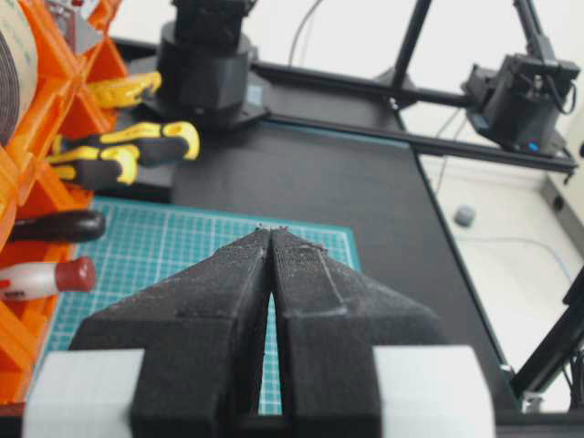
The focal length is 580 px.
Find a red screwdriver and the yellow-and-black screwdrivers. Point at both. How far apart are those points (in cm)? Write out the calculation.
Red screwdriver: at (41, 278), depth ≈ 29.5 cm
Yellow-and-black screwdrivers: at (123, 151), depth ≈ 37.0 cm
Difference across the image ≈ 7.7 cm
Depth difference = 37.0 − 29.5 = 7.5 cm
Total distance = √(difference across the image² + depth difference²) = √(7.7² + 7.5²) = 10.7 cm
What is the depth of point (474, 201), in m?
2.026
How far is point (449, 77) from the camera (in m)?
1.859
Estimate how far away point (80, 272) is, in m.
0.291
